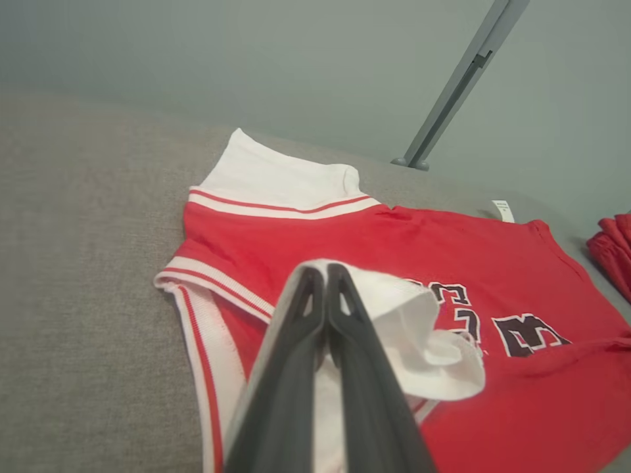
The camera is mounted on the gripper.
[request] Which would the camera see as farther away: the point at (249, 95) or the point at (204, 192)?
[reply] the point at (249, 95)
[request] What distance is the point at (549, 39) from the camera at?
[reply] 62.2 cm
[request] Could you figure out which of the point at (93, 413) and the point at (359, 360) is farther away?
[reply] the point at (93, 413)
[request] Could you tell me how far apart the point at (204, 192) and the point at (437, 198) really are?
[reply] 26.1 cm
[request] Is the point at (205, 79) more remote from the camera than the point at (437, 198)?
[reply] yes
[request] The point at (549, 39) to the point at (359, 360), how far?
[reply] 83.5 cm
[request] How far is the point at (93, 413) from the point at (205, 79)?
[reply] 56.7 cm
